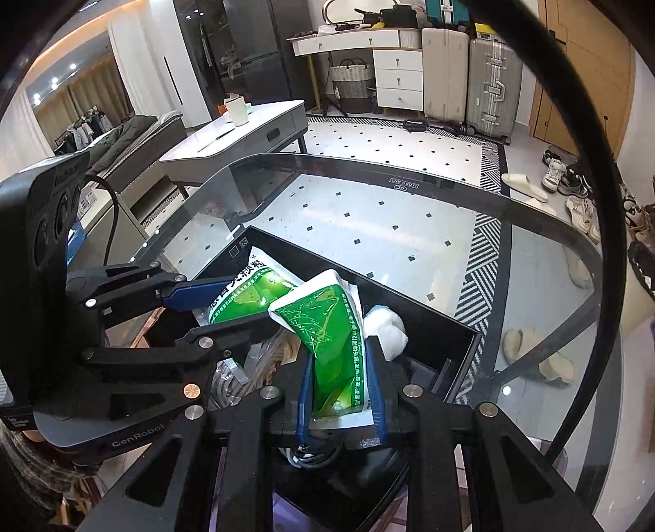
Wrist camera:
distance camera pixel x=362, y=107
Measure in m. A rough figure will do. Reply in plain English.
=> The camera sees pixel x=362, y=107 at a depth of 1.60 m.
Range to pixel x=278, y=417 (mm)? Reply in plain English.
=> From the viewpoint of this photo, pixel x=278, y=417 is 72 mm away.
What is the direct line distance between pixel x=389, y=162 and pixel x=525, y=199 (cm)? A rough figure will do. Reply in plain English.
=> A string stretched from pixel x=389, y=162 to pixel x=525, y=199 would measure 70 cm.
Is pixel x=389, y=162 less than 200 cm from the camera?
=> yes
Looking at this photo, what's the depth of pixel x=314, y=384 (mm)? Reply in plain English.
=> Relative to the camera, pixel x=314, y=384 sits at a depth of 103 mm.
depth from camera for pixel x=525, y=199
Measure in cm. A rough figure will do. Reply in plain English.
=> The z-distance from the camera to pixel x=525, y=199 is 88 cm.
